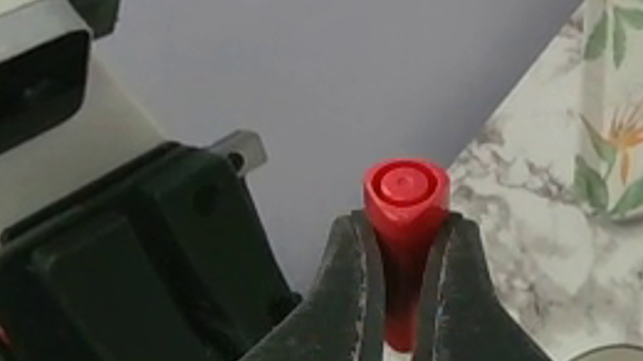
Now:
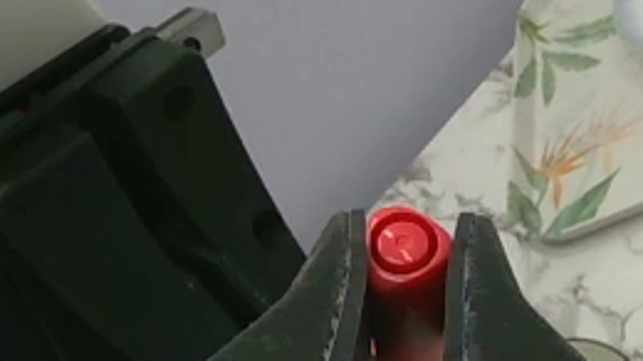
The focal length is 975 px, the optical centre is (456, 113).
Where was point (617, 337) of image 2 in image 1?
out of view
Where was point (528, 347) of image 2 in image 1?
on the gripper
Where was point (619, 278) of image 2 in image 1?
out of view
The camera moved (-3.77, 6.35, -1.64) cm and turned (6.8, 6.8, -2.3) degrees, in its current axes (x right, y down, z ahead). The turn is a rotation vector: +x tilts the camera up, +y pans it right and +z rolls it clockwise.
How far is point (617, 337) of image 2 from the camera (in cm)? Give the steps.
Same point in image 1: out of view, so can't triangulate
Depth by eye: about 57.3 cm
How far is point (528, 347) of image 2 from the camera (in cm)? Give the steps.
Same point in image 1: it moves with the camera, so can't triangulate
Depth by eye: about 9.3 cm
